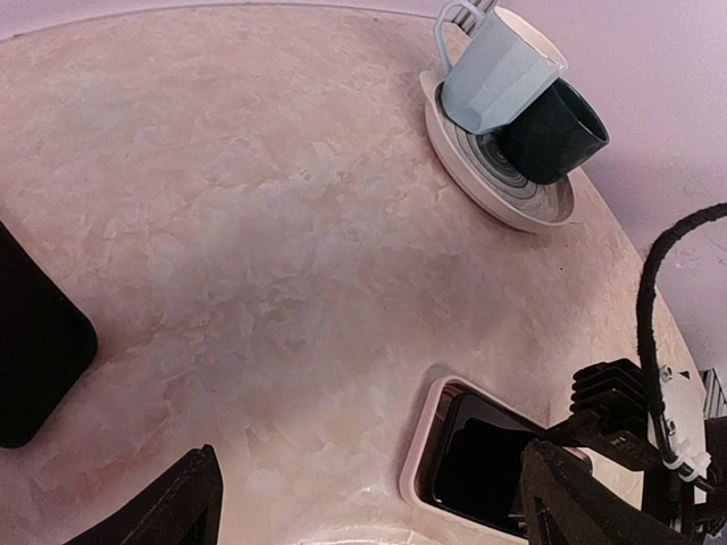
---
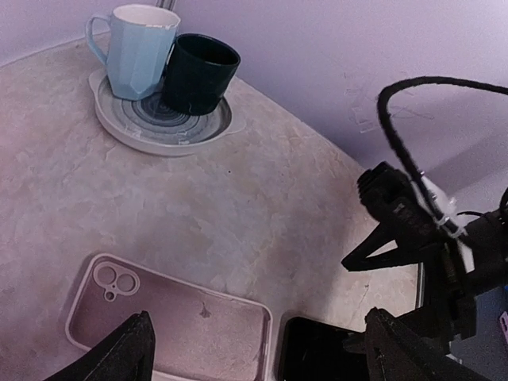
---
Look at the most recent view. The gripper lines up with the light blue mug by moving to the left.
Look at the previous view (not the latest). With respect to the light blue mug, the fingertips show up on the left side of the frame.
